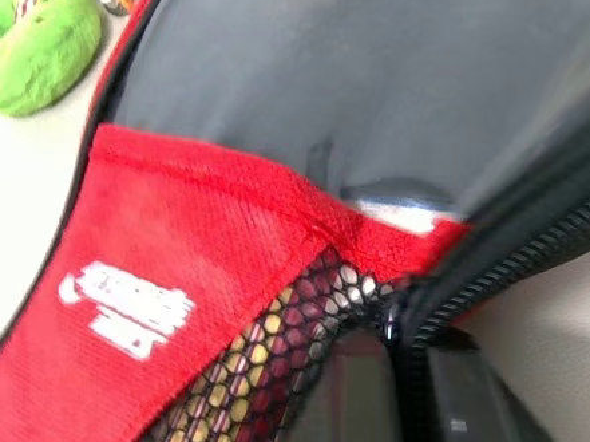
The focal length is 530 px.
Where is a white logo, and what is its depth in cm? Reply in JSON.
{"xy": [141, 314], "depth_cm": 10.4}
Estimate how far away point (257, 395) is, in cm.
9.2
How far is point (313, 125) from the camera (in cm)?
12.1
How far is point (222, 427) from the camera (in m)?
0.090
